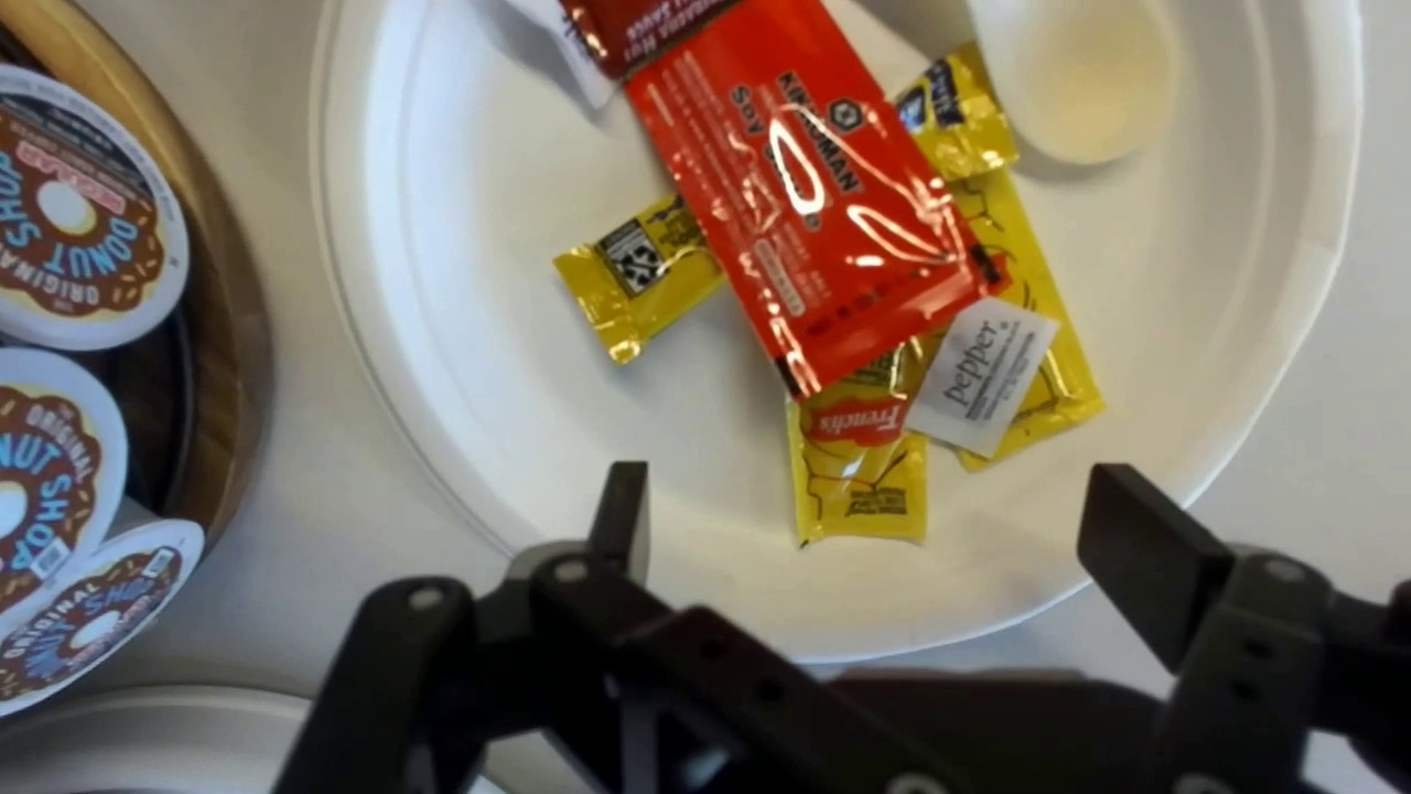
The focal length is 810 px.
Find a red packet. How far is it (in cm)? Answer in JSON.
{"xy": [810, 185], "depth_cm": 16.8}
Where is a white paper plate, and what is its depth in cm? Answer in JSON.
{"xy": [472, 178], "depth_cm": 18.5}
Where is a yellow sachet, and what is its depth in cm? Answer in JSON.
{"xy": [1061, 404], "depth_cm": 20.1}
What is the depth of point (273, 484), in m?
0.214
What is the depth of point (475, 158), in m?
0.184
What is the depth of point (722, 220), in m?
0.173
